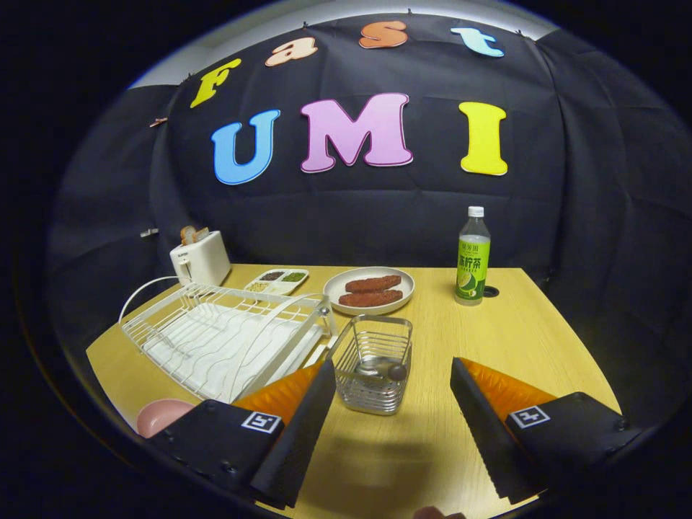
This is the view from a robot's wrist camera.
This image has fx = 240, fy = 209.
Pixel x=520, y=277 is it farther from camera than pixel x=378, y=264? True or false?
false
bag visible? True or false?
false
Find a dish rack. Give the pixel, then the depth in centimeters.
x=225, y=337, 38.2 cm
